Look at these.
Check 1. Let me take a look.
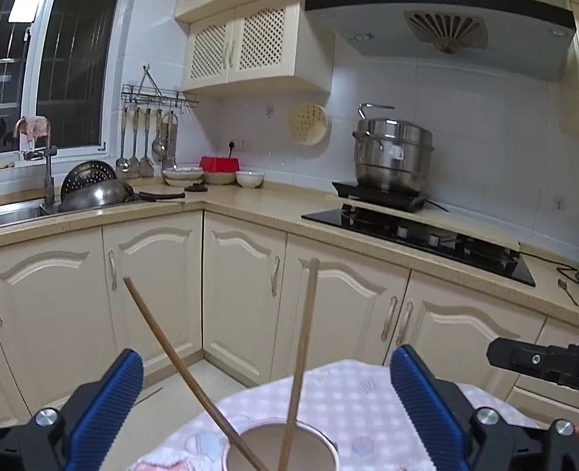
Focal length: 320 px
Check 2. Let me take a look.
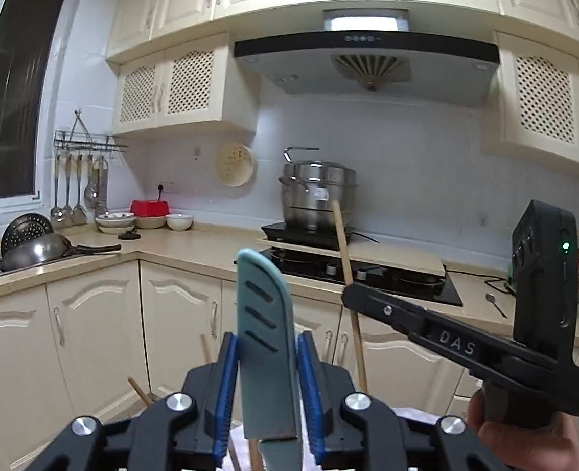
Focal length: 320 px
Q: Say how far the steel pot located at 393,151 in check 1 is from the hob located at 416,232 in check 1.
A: about 28.2 cm
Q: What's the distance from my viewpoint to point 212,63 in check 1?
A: about 142.3 cm
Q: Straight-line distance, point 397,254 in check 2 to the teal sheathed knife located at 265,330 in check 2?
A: about 106.0 cm
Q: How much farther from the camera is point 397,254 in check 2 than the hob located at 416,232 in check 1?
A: 21.4 cm
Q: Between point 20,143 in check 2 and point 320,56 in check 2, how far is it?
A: about 140.9 cm
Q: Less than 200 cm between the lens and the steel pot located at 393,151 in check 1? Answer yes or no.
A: yes
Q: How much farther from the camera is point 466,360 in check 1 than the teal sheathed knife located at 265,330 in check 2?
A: 60.0 cm
